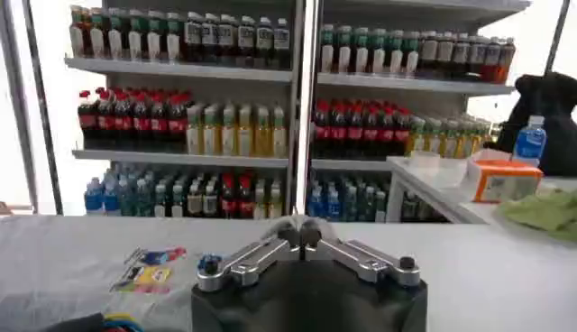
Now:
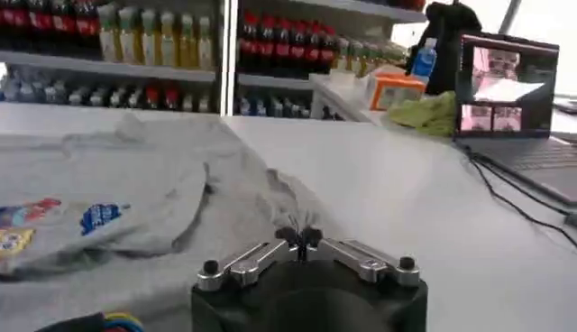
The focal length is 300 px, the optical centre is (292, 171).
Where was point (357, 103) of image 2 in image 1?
[453, 192]
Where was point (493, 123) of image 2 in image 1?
out of view
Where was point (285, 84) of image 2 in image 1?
[359, 166]
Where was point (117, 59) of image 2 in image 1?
[199, 151]
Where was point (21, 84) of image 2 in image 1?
[119, 176]
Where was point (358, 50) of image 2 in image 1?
[436, 127]
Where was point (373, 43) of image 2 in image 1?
[452, 120]
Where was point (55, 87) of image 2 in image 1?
[145, 178]
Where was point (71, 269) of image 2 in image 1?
out of view
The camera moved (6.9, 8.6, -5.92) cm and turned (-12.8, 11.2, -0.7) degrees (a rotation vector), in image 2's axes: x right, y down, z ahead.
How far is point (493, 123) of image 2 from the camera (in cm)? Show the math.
Match in image 1: out of view, so can't triangulate
Estimated depth ~ 71.4 cm
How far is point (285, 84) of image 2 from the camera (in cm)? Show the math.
Match in image 1: (359, 166)
Lens distortion: small
Corrected for the turn = (359, 166) rotated by (12.8, -11.2, 0.7) degrees = (301, 99)
Shift in x = 301 - 285 = 16 px
Pixels from centre = 301 - 292 = 9 px
Depth = (focal length * move right - pixels from centre * move ahead) / shift = (300 * 6.9 - 9 * (-5.92)) / 16 = (2070 - (-53.28)) / 16 = 2123.28 / 16 = 132.7 cm
